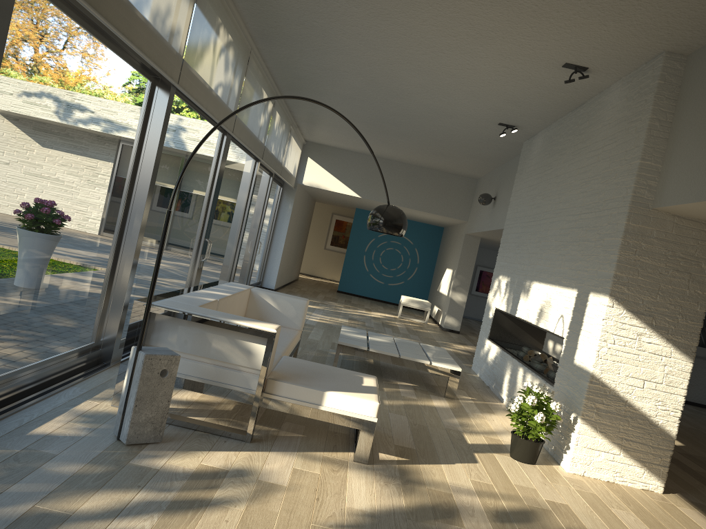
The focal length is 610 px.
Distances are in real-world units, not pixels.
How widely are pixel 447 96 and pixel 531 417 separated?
372 cm

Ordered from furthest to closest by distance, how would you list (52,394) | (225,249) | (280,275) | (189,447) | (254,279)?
(280,275), (254,279), (225,249), (52,394), (189,447)

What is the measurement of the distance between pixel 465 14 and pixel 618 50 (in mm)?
1148

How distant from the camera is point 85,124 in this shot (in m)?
3.54

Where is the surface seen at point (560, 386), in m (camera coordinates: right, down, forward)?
(1.64, 1.02, 4.82)

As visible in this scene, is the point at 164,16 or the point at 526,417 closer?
the point at 164,16

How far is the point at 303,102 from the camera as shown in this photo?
863cm

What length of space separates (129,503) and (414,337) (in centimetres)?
764

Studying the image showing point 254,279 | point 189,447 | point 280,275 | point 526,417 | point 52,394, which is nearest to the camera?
point 189,447

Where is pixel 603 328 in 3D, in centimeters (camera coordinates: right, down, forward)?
(177, 51, 431)

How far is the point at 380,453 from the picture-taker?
3.84m

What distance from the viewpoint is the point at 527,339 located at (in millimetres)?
7540

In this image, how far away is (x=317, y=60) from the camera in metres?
6.40

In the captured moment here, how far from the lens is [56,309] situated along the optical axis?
3.69 m

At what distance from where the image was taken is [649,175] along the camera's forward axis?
4.29 meters

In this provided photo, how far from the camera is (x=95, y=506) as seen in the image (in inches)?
95.4

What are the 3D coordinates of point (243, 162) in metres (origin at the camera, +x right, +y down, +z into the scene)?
(-1.33, -1.14, 7.43)

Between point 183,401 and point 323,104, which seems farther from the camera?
point 183,401

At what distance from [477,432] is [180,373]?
97.5 inches

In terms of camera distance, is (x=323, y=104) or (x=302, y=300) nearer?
(x=323, y=104)

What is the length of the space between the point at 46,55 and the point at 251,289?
2939 millimetres

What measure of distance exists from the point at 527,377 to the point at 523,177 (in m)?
2.89

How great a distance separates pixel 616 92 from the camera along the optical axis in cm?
505
